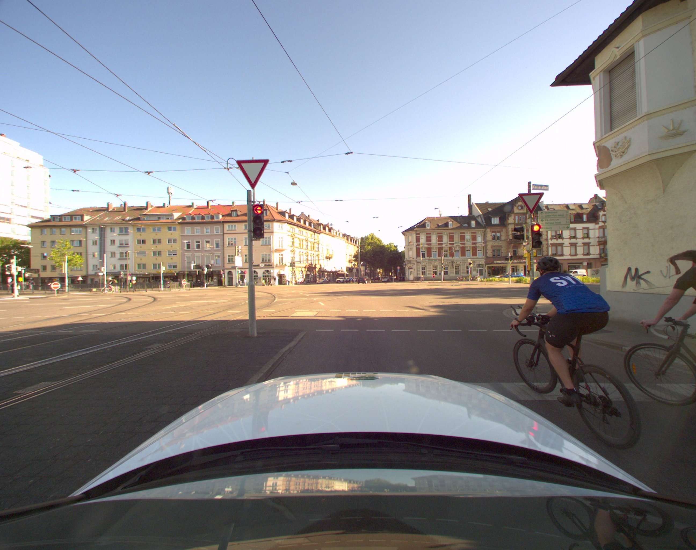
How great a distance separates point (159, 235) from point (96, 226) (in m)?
14.6

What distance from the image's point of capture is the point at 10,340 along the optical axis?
638 centimetres

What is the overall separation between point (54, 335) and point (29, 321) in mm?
5028

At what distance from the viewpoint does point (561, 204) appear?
2351 inches

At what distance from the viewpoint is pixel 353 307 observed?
11748 millimetres

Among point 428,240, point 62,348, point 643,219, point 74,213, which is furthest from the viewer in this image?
point 74,213

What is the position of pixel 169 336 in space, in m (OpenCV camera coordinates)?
(-4.49, 1.52, 6.39)

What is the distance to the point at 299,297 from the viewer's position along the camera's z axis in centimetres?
1719

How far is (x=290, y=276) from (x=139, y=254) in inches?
1334

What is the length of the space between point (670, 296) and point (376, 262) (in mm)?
65534

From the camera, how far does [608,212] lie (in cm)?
749

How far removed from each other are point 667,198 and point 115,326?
1512cm

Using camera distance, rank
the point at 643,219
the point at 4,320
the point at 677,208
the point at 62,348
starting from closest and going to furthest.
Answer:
the point at 62,348 < the point at 677,208 < the point at 643,219 < the point at 4,320

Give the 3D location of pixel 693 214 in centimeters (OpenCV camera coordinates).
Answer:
(733, -125, 561)

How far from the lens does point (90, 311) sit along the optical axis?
12.4 meters

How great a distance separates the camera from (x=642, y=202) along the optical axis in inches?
260

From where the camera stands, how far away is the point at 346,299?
1529 centimetres

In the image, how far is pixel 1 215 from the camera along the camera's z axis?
7215cm

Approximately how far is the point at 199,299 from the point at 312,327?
1319 cm

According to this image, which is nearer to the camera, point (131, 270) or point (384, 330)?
point (384, 330)

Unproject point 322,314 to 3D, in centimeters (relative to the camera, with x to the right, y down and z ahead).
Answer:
(-110, 147, 945)

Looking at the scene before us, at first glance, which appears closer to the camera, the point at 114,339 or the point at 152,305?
the point at 114,339

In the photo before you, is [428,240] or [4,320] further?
[428,240]
